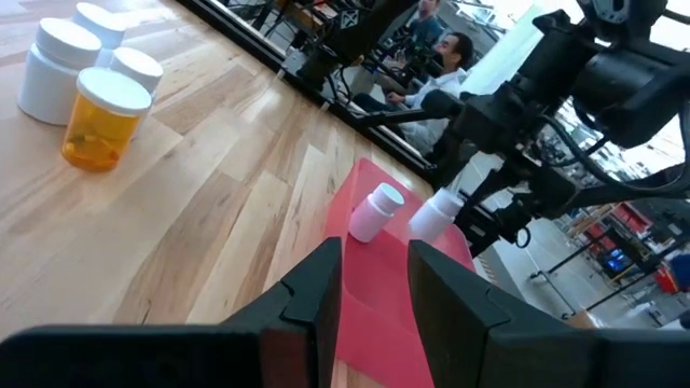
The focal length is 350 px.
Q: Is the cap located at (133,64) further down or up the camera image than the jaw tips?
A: Up.
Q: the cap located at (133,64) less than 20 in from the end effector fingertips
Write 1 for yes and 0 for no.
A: 1
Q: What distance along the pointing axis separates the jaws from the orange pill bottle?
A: 5.9 in.
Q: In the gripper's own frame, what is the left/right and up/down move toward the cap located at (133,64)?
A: Left: 7.2 in / up: 2.4 in.
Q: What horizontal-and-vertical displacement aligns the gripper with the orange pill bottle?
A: Left: 6.8 in / up: 1.4 in.
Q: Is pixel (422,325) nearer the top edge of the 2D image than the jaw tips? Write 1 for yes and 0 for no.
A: 0.
